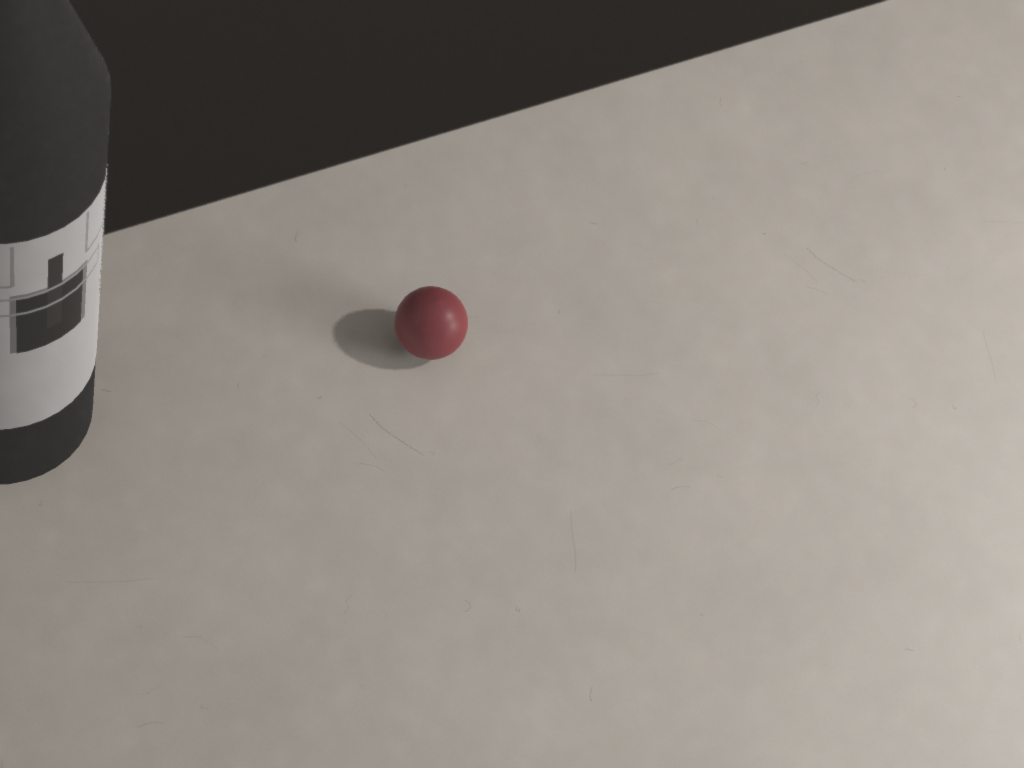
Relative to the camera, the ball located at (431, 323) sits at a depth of 73.5 cm.
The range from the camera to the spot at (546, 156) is 84.8 cm.
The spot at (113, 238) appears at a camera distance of 75.9 cm.
